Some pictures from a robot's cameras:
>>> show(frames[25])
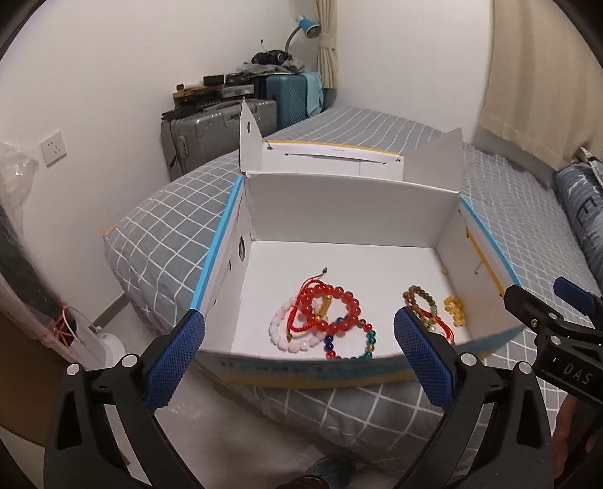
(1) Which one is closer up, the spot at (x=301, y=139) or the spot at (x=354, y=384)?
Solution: the spot at (x=354, y=384)
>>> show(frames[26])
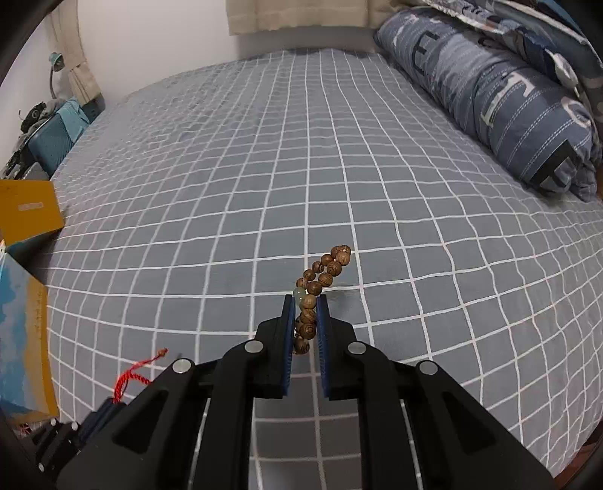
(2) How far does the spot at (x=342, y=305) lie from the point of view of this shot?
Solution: 0.194 m
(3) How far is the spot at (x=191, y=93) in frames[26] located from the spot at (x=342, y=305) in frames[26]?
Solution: 0.861 m
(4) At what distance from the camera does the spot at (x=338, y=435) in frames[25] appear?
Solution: 0.216 m
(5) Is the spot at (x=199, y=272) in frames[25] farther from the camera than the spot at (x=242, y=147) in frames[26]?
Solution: no
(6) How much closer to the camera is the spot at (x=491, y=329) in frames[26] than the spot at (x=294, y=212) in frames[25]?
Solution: 0.178 m
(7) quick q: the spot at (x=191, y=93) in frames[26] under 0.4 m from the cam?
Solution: no
